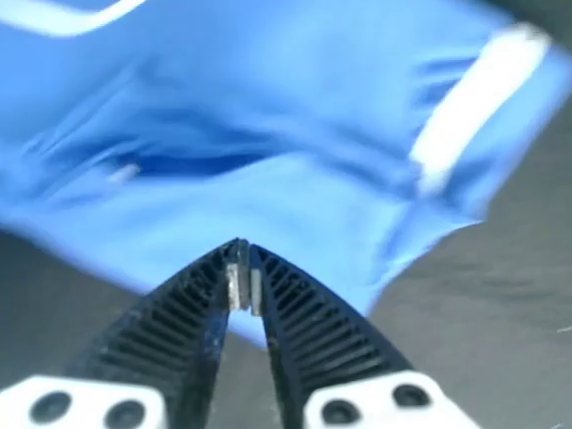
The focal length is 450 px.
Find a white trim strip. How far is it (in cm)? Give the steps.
Location: (510, 58)
Edges: (452, 88), (489, 117)
Apparent size = √((489 - 452)² + (117 - 88)²) = 47 px
Real size ≈ 1.8 cm
Distance = focal length · real size / apparent size = 450 · 1.8 / 47 = 17.2 cm
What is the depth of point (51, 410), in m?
0.073
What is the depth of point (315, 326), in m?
0.096
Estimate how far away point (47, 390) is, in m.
0.075
